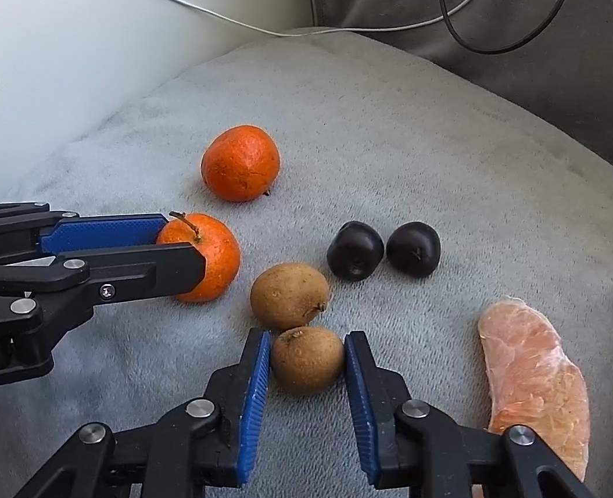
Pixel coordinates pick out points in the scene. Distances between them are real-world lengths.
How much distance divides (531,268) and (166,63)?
0.32 m

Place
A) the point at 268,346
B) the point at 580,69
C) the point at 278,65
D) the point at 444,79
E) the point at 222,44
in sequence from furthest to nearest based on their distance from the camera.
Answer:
1. the point at 222,44
2. the point at 278,65
3. the point at 444,79
4. the point at 580,69
5. the point at 268,346

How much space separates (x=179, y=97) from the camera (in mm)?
261

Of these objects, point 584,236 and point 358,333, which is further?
point 584,236

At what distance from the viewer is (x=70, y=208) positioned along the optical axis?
0.19 metres

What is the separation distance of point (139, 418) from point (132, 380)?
17 millimetres

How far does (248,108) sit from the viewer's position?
9.26 inches

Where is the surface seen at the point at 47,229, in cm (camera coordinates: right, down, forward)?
(-10.7, -0.8, 12.0)

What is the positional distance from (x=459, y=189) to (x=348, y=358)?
0.11m

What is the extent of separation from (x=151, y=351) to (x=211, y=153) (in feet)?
0.32

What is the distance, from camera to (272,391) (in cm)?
12.3

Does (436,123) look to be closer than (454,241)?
No

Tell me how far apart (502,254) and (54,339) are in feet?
0.56

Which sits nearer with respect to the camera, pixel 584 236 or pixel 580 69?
pixel 584 236

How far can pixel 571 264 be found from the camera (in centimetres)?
13.8

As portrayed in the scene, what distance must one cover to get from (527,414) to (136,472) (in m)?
0.11

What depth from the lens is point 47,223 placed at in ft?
0.40

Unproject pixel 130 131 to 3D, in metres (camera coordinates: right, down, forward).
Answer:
(-0.134, -0.090, 0.241)

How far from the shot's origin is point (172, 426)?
69mm

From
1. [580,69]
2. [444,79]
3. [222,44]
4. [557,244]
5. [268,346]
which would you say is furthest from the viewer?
[222,44]

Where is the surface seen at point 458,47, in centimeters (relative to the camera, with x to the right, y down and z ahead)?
(12.6, -16.7, 24.4)

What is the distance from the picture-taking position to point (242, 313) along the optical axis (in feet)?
0.47

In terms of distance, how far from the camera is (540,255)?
14.3 centimetres
